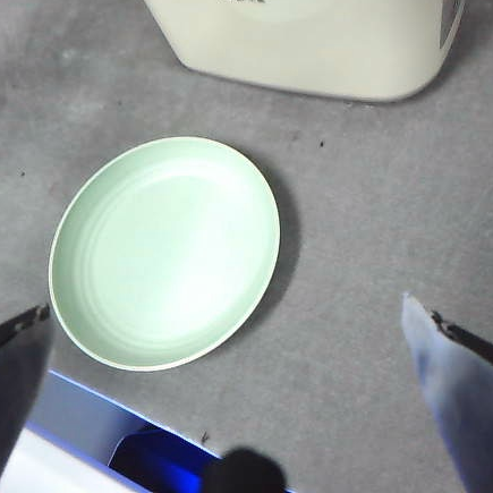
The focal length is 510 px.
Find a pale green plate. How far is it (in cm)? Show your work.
Location: (163, 255)
Endpoints: (75, 342), (252, 164)
Size in the image = √((252 − 75)² + (342 − 164)²) = 251 px
Actual size ≈ 19.8 cm
Distance from the camera = focal length × actual size / size in the image = 510 × 19.8 / 251 = 40.2 cm
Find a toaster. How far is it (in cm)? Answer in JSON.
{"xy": [347, 23], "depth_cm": 34.2}
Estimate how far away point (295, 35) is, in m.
0.37
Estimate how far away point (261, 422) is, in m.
0.36
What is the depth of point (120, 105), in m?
0.52
